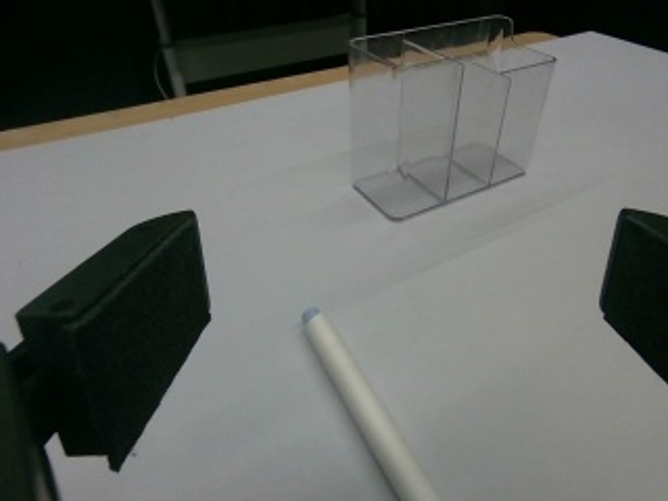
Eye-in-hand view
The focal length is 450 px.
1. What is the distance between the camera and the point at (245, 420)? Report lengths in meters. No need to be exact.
The camera is 0.20 meters from the point at (245, 420).
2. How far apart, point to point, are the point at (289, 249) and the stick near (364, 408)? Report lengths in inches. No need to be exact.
Somewhere around 5 inches.
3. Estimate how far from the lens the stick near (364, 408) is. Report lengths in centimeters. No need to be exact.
Depth: 19 centimeters.
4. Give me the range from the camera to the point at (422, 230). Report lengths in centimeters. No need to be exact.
Roughly 30 centimeters.
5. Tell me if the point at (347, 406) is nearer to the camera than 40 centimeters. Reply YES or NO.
YES
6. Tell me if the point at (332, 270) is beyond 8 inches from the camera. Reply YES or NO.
YES
